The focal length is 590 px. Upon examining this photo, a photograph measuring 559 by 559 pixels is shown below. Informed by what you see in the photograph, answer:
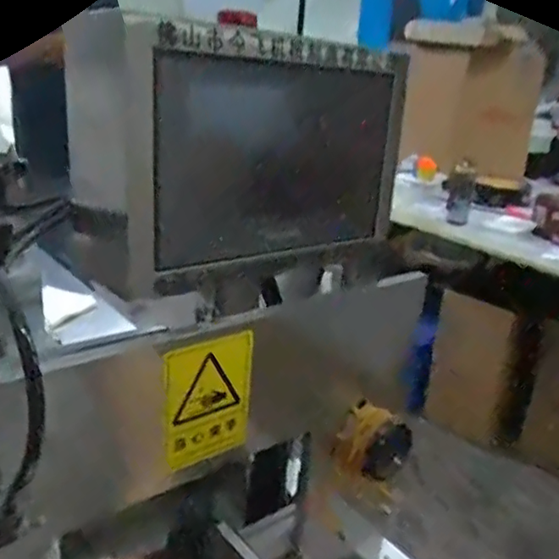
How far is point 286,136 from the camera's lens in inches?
16.66

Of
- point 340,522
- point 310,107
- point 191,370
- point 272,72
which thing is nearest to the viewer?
point 191,370

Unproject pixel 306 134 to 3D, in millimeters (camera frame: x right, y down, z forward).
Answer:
(20, -107, 436)

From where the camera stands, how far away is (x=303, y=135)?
1.432 ft

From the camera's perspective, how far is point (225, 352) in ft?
1.140

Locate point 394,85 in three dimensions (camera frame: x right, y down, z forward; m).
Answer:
(0.086, -0.144, 0.440)

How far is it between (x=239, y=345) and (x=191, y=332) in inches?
1.19

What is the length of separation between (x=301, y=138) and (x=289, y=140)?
0.037 ft

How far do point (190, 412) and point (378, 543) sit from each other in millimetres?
345

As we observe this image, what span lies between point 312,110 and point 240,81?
73 mm

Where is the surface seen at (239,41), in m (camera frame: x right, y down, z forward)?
(-0.024, -0.141, 0.350)

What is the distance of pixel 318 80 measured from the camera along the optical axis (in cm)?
41.7

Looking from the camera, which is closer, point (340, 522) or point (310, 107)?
point (310, 107)

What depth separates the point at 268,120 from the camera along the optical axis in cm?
39.4

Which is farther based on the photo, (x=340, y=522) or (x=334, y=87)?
(x=340, y=522)

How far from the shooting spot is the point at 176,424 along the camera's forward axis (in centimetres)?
34.6

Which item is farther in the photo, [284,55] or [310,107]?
[310,107]

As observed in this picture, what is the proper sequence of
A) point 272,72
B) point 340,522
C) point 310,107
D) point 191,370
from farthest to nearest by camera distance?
point 340,522 > point 310,107 > point 272,72 > point 191,370

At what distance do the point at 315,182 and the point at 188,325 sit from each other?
0.607 feet

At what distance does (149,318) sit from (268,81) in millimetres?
170

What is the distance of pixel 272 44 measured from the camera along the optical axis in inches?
14.40

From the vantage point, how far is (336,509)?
0.601 meters

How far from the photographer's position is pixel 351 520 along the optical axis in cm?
59.9
